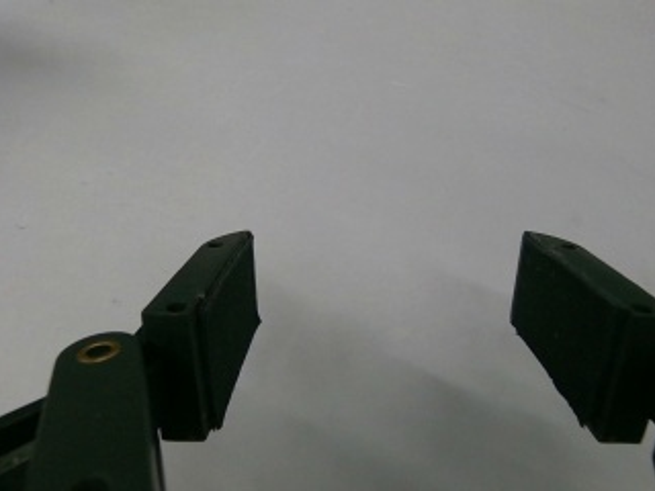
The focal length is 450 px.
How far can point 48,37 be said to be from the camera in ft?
0.89

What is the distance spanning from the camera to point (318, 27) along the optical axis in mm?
274

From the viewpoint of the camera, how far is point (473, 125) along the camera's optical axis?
20.8 centimetres

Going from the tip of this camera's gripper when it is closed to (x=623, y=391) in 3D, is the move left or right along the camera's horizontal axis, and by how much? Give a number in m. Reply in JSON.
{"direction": "right", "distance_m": 0.033}

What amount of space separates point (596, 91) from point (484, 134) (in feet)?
0.26

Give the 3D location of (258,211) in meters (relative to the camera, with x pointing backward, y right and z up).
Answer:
(-0.175, -0.026, 0.013)

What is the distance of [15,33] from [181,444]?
0.925 ft

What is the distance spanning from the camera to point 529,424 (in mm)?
121

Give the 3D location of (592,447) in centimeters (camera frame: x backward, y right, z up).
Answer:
(-11.6, 7.2, -5.4)

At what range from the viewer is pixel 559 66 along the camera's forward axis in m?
0.24

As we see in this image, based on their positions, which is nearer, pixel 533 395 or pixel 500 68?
pixel 533 395

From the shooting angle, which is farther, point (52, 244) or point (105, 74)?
point (105, 74)

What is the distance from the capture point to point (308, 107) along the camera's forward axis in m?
0.22

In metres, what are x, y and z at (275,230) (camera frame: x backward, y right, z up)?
(-0.168, -0.019, 0.006)

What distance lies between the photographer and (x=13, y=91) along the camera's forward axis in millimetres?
231

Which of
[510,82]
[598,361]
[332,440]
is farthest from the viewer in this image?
[510,82]

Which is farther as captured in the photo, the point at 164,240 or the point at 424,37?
the point at 424,37

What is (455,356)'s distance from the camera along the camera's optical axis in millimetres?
135

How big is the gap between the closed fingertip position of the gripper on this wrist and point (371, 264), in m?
0.05

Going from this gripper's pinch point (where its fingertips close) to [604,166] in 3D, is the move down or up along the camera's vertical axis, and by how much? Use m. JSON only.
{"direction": "up", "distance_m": 0.041}

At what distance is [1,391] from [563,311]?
5.83 inches

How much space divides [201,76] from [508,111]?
16.0cm

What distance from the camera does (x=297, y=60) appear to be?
248mm

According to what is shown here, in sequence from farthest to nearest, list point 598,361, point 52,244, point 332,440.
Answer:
point 52,244
point 332,440
point 598,361

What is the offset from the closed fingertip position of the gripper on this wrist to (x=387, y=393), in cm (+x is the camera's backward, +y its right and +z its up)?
(-1.6, 0.4, -3.7)

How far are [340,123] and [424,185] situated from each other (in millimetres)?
54

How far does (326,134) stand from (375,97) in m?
0.04
